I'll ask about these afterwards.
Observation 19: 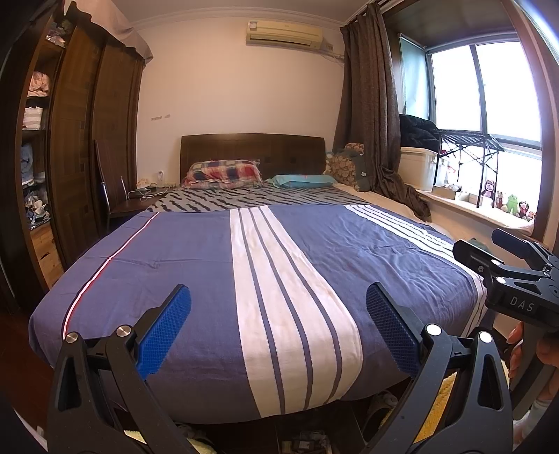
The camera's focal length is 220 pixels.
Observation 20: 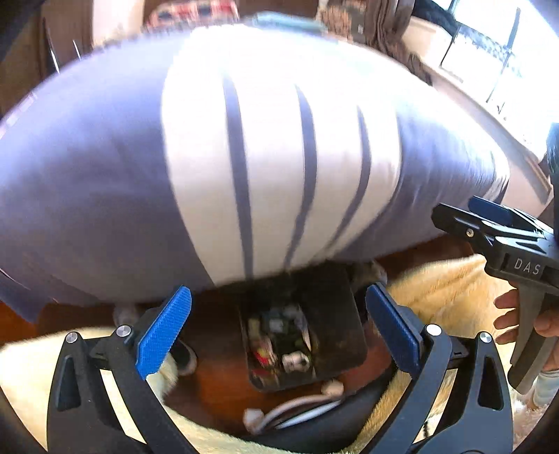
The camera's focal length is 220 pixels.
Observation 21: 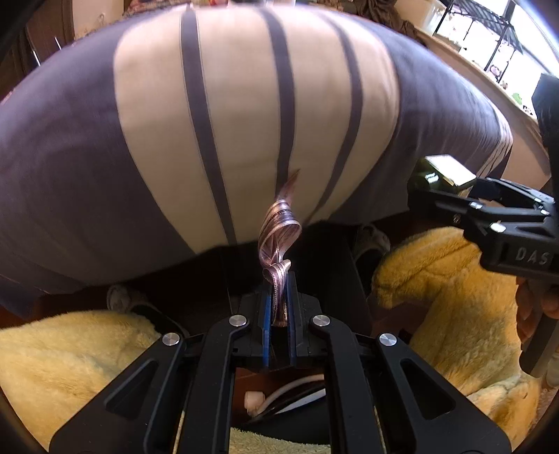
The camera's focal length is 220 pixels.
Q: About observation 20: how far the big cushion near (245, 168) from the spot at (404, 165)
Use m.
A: 0.15 m
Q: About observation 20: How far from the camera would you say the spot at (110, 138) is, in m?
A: 0.10 m
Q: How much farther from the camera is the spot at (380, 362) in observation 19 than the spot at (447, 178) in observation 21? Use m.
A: 0.20 m
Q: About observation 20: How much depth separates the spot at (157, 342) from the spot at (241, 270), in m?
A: 0.18 m
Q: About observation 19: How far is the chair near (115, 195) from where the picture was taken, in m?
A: 1.40 m
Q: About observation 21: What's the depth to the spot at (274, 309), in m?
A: 0.10 m
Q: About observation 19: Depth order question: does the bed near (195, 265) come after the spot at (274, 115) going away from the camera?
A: no
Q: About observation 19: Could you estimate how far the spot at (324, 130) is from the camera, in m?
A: 2.14 m
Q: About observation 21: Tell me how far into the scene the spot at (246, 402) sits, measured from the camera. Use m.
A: 0.33 m
